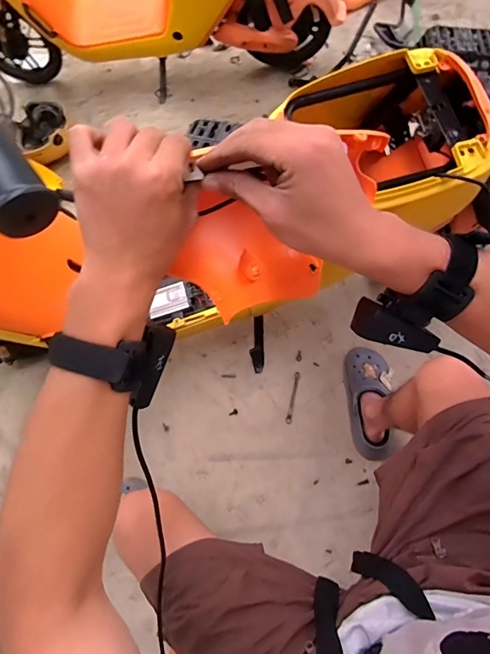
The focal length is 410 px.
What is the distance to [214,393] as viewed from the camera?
1087 millimetres

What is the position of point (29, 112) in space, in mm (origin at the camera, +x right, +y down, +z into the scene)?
(-839, -836, 1612)

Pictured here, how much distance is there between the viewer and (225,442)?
1.04 m

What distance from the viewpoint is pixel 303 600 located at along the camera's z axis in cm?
53.8

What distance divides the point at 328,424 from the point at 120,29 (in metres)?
1.75

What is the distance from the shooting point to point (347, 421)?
40.62 inches

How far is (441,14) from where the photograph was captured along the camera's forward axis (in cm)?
201.0

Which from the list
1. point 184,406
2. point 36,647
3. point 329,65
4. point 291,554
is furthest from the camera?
point 329,65

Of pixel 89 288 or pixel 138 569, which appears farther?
pixel 138 569

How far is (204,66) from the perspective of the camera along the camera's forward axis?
1934 millimetres

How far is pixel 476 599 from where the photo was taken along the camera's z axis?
479 mm

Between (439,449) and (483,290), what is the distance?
335 millimetres

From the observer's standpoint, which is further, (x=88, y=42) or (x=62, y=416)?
(x=88, y=42)

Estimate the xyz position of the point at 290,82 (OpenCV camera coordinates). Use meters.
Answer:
(0.194, -1.043, 1.763)

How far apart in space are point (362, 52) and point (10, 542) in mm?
2238

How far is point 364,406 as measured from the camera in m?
0.97

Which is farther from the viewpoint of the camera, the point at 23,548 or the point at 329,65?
the point at 329,65

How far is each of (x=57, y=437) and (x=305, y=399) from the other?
2.820 ft

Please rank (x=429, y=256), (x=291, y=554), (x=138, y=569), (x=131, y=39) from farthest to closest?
(x=131, y=39), (x=291, y=554), (x=138, y=569), (x=429, y=256)

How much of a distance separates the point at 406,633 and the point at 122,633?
31.0 cm

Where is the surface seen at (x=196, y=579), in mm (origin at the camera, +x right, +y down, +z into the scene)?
(-58, 301, 494)

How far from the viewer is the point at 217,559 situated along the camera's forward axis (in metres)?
0.52

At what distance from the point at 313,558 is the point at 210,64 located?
6.673 ft
